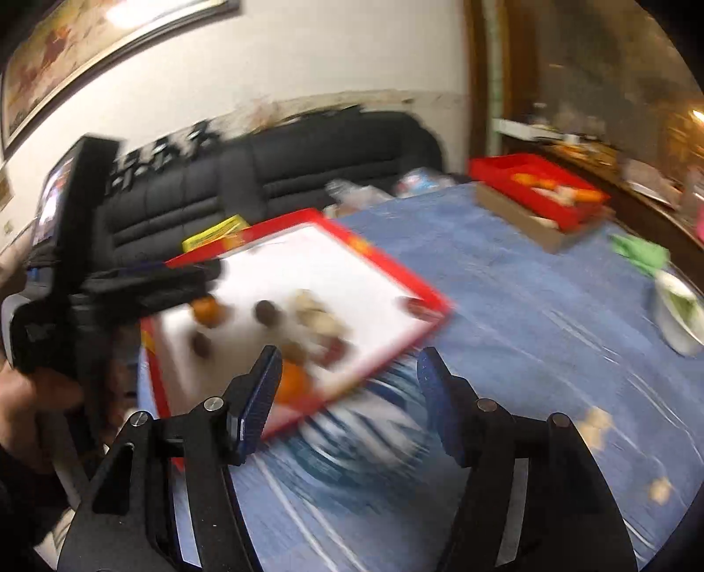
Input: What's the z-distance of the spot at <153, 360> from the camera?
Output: Roughly 0.192 meters from the viewpoint.
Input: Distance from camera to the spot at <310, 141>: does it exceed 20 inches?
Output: yes
